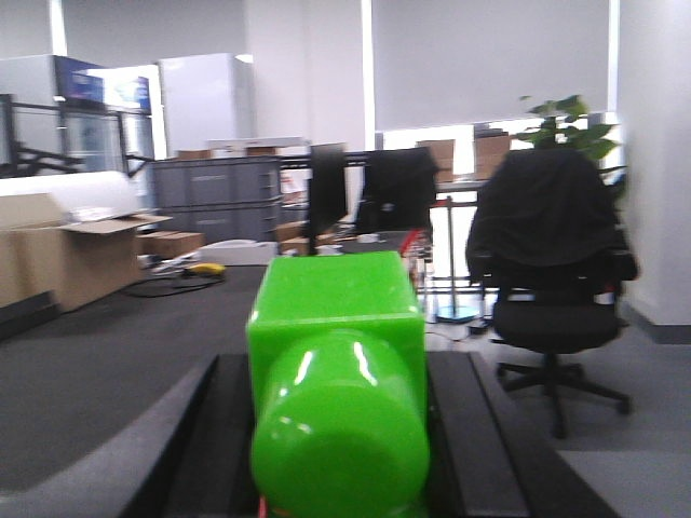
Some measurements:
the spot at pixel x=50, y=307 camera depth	1.509 m.
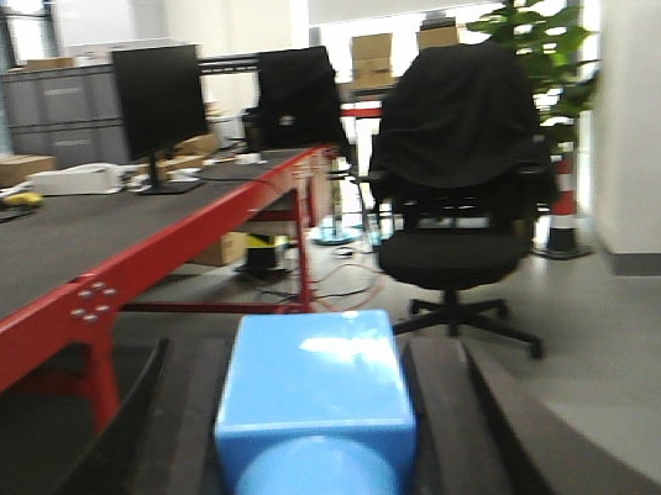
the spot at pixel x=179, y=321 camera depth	2.743 m.
